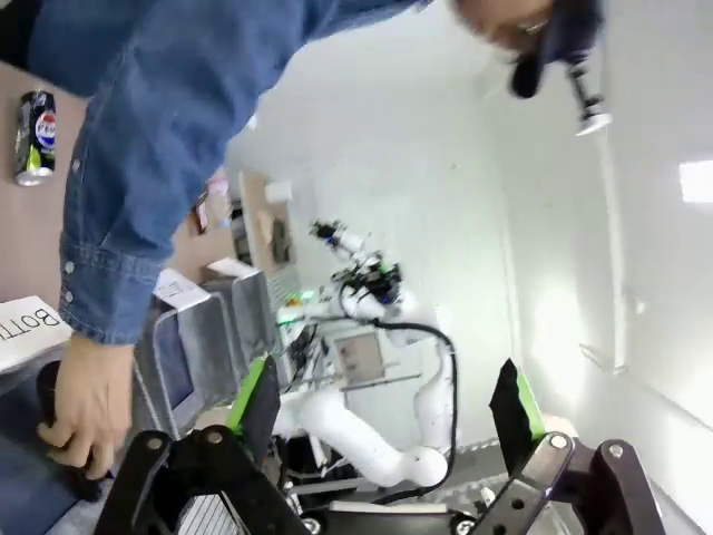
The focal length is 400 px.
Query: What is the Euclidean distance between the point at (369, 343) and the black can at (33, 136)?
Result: 9.3 ft
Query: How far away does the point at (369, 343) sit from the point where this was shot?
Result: 10.0 ft
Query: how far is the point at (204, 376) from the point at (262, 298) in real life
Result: 1.2 ft
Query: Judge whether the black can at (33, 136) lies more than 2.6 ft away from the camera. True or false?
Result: false
